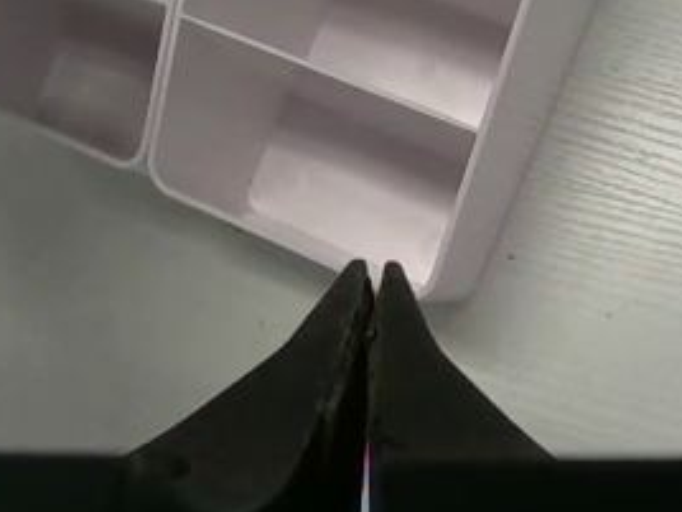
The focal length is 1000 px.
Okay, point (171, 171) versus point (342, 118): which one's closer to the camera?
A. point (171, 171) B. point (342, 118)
A
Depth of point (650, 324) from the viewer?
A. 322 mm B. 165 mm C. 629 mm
A
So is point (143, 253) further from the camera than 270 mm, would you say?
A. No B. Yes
B
